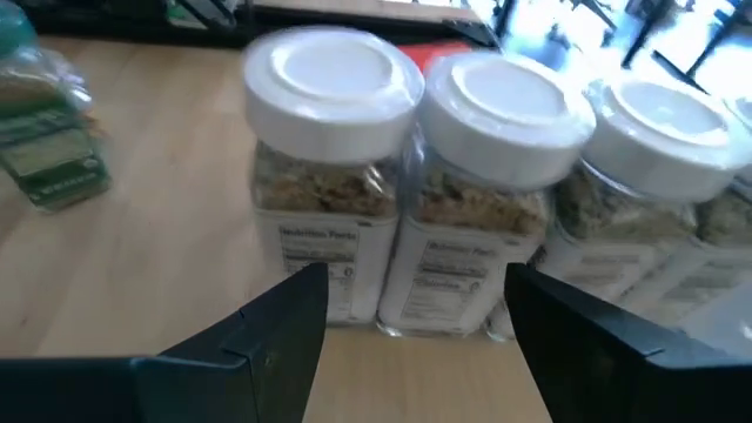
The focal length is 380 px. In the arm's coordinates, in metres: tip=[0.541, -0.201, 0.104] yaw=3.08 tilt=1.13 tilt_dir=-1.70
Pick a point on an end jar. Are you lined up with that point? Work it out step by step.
End jar: at (333, 176)
Spot straight below the gripper: (384, 364)
Offset right in the image ≈ -0.028 m
Offset up in the image ≈ 0.011 m
Image right, in the arm's axes = (cos(yaw), sin(yaw)) = (cos(3.08), sin(3.08)) = (-0.998, 0.062)
Image up, in the arm's axes = (-sin(yaw), cos(yaw)) = (-0.062, -0.998)
Move = offset right × image right + offset up × image up = -0.028 × (-0.998, 0.062) + 0.011 × (-0.062, -0.998) = (0.027, -0.013) m
Target = tip + move = (0.541, -0.201) + (0.027, -0.013) = (0.568, -0.214) m
Distance to move = √(0.027² + (-0.013)²) = 0.030 m
Lined up (within 0.02 m)? 0.030 ≥ 0.02, so no
